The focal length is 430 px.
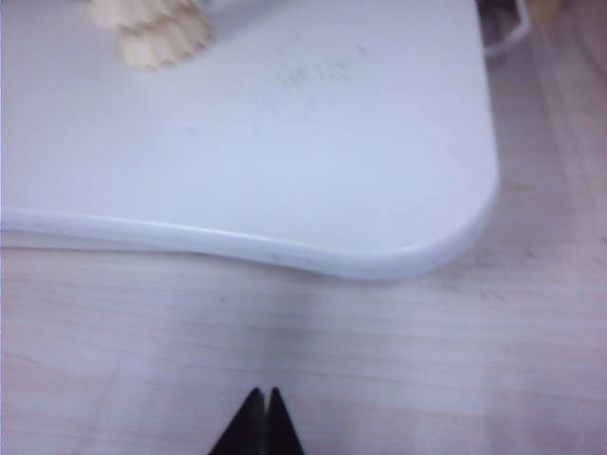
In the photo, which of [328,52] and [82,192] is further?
[328,52]

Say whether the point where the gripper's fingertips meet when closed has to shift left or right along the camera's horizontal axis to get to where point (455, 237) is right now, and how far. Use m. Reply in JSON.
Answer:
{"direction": "right", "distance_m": 0.062}

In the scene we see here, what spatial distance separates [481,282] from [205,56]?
0.702ft

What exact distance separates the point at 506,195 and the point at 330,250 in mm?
126

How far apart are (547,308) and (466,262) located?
40 millimetres

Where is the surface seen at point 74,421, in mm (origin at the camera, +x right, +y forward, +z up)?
(-108, 199, -90)

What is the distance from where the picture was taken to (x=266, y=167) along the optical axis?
0.198 m

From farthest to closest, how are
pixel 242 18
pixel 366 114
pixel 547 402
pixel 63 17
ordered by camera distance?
pixel 63 17, pixel 242 18, pixel 366 114, pixel 547 402

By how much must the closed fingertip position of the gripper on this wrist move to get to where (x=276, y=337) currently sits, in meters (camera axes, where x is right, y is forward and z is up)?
(-0.007, 0.110, -0.016)

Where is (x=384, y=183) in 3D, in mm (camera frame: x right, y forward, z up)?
(31, 177, 17)

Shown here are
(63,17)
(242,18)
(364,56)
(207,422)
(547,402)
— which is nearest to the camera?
(547,402)

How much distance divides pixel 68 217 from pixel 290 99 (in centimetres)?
12.4

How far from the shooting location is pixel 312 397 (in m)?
0.185

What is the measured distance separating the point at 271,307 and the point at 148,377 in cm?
6.6

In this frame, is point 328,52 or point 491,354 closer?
point 491,354

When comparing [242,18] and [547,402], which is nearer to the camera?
[547,402]

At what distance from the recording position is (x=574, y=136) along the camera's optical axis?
9.93 inches

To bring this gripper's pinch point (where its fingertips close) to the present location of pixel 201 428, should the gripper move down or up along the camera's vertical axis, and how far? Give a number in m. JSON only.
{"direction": "down", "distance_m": 0.050}

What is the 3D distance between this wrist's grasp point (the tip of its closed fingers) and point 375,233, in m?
0.081

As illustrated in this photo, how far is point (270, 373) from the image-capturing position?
195 mm

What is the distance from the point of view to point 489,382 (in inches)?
6.88

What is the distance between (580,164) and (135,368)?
25.6 cm

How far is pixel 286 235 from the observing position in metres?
0.169

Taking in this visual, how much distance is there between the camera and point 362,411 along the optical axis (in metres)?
0.177

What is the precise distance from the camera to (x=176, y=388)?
200mm

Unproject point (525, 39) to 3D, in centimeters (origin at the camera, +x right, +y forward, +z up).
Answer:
(16.3, 32.5, 14.0)

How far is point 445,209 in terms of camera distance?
0.162m
